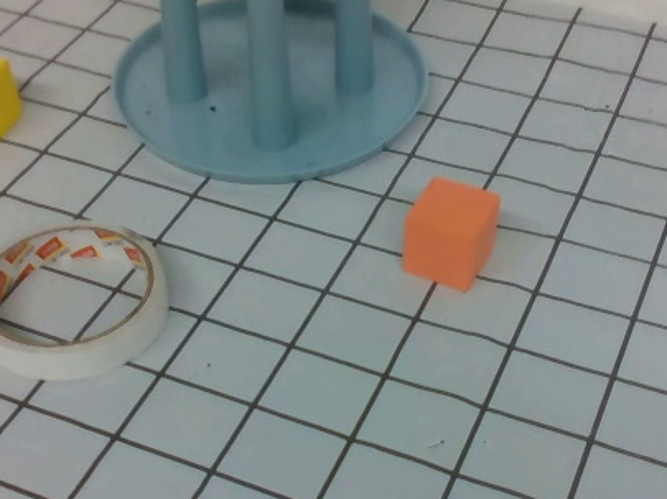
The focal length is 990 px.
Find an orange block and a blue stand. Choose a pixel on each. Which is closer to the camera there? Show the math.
Orange block: pixel (450, 224), depth ≈ 47.4 cm
Blue stand: pixel (264, 88), depth ≈ 54.0 cm
Depths: 47.4 < 54.0
Closer: orange block
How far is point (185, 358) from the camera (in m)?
0.47
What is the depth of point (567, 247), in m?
0.51
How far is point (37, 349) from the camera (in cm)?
45.2
